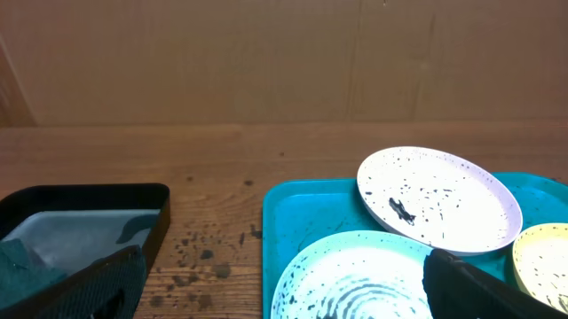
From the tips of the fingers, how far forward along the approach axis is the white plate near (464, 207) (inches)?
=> 8.7 inches.
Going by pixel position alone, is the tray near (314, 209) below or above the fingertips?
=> Above.
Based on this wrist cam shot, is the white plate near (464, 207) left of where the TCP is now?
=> No.
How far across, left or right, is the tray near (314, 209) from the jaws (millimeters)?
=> Right: 38 millimeters.
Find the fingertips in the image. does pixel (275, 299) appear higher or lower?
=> Lower.
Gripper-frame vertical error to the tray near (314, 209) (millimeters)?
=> Down: 146 millimeters.
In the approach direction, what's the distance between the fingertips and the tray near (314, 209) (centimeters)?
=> 23.1 centimeters.
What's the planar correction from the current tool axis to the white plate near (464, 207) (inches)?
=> Right: 8.7 inches; down: 5.3 inches.
